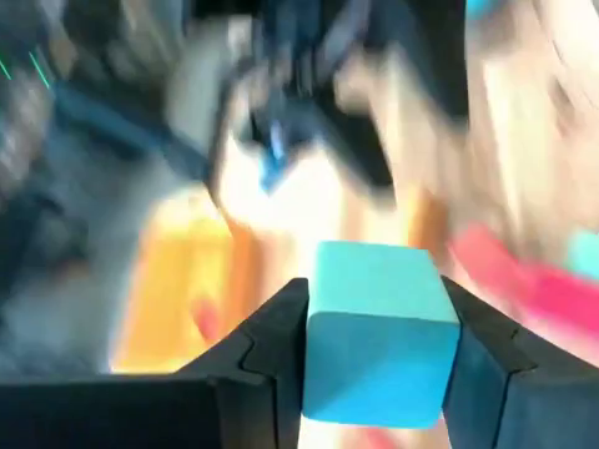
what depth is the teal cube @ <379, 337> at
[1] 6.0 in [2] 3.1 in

[2]

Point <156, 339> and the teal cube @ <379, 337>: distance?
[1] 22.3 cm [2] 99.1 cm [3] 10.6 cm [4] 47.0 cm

[4]

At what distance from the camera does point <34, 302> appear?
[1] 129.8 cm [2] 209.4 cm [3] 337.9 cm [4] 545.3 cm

[3]

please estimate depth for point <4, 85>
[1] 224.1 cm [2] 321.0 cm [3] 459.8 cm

[2]

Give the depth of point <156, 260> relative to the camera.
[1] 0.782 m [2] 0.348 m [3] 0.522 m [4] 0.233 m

[3]

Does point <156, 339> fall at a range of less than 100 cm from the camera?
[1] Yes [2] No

[1]

